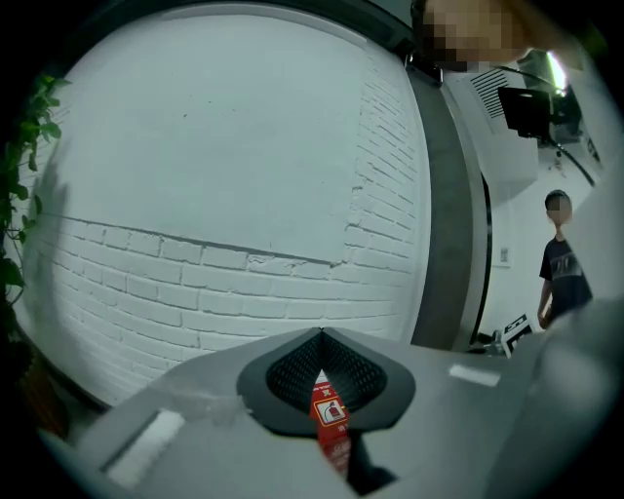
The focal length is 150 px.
### Looking at this photo, what's the depth of point (448,281) in millimetres? Number only.
476

### Please report how much more distance separates the camera from point (407,279) than from point (200,148). Measure in millimetres. Number only.
280

### How far is point (350,346) from where the picture was taken in millimetres? Number only.
76

### Distance, point (407,279) to point (243,201) in millimetres? Number only.
678

